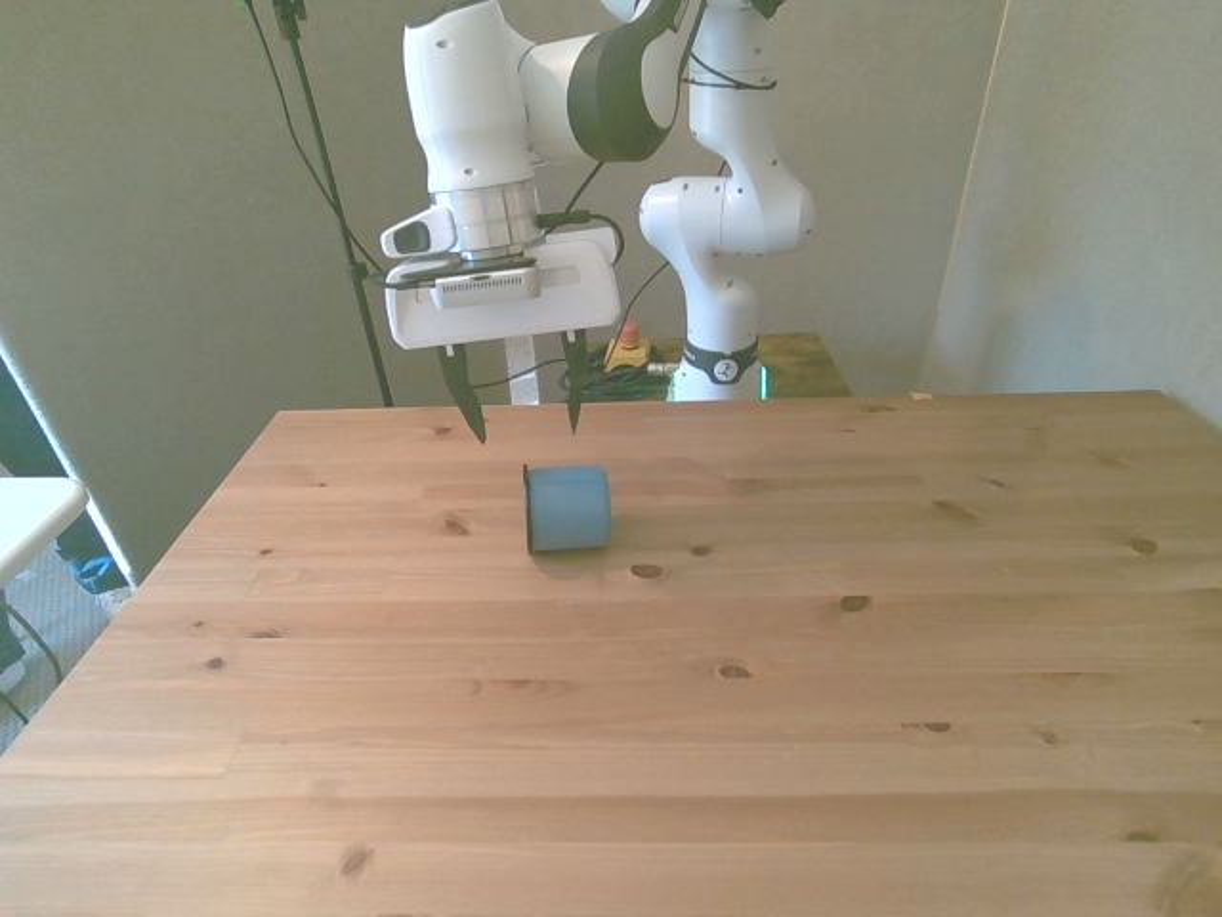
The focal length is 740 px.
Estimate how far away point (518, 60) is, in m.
0.598
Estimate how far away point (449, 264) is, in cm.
60.8
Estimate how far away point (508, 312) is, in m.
0.629
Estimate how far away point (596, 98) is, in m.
0.553
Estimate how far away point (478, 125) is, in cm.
54.8
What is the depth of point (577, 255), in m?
0.607
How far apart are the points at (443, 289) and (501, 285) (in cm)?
4.9
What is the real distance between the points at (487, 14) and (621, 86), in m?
0.108
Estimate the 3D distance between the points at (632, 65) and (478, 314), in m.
0.227
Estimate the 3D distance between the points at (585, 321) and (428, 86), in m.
0.210
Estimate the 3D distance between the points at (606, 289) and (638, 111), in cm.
13.6
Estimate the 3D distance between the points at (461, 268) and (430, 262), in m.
0.025
